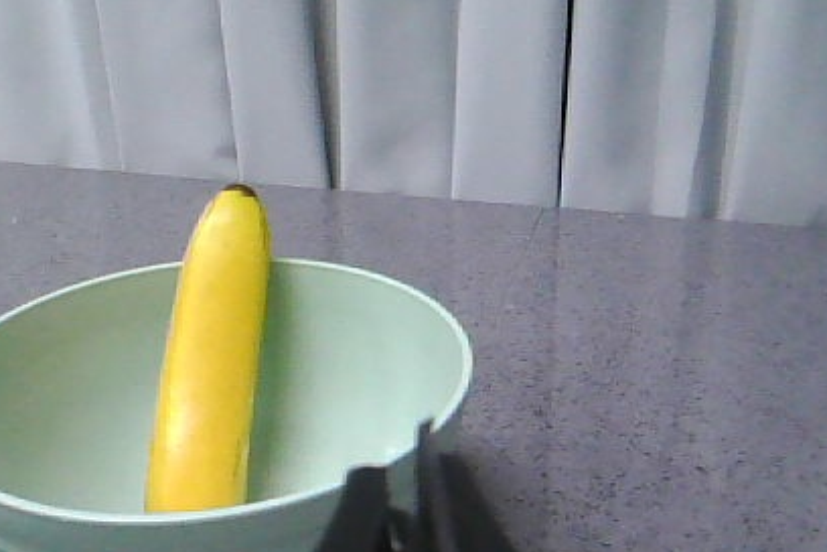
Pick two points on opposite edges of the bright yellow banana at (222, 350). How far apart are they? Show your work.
True size ≈ 3.8 cm
Endpoints: (167, 345), (257, 354)
Apparent size = √((257 − 167)² + (354 − 345)²) = 90 px
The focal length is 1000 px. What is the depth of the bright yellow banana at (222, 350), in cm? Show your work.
Depth = focal length × true size / apparent size = 1000 × 3.8 / 90 = 42.2 cm
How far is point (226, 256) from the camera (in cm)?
43.1
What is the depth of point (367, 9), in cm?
80.2
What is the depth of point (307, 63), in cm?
83.4
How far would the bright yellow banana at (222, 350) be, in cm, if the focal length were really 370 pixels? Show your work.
Depth = focal length × true size / apparent size = 370 × 3.8 / 90 = 15.6 cm
